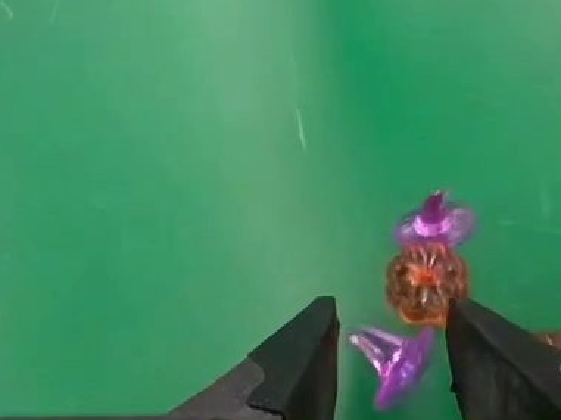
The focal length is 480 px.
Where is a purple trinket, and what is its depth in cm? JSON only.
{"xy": [396, 355], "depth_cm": 13.1}
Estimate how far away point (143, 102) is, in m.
0.180
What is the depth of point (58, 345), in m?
0.143
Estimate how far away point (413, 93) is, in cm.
16.4
